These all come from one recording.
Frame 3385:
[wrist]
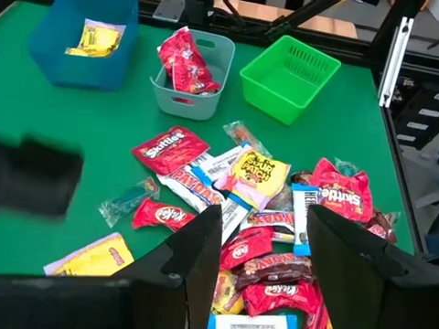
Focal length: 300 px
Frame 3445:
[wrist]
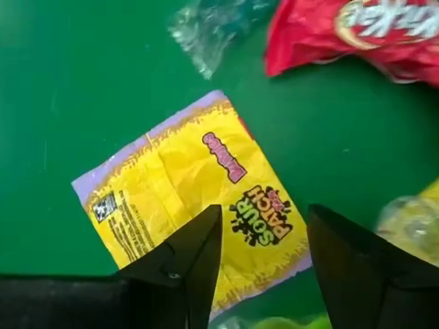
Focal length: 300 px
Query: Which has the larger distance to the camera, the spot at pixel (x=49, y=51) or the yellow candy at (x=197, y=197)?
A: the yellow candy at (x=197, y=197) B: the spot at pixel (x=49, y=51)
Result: B
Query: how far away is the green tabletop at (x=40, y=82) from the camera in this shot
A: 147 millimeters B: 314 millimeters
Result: A
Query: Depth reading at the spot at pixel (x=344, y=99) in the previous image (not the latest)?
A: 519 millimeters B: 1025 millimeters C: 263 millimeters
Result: A
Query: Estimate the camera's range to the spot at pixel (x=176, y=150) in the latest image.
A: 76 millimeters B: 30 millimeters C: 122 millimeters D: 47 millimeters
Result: C
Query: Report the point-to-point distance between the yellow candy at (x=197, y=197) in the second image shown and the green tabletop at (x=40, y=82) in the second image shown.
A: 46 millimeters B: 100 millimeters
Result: B
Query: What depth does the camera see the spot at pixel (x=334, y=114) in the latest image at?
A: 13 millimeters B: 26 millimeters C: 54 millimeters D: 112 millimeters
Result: D
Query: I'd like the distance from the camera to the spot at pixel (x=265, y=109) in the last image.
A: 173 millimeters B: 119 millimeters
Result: B
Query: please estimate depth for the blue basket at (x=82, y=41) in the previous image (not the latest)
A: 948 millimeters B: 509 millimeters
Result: B
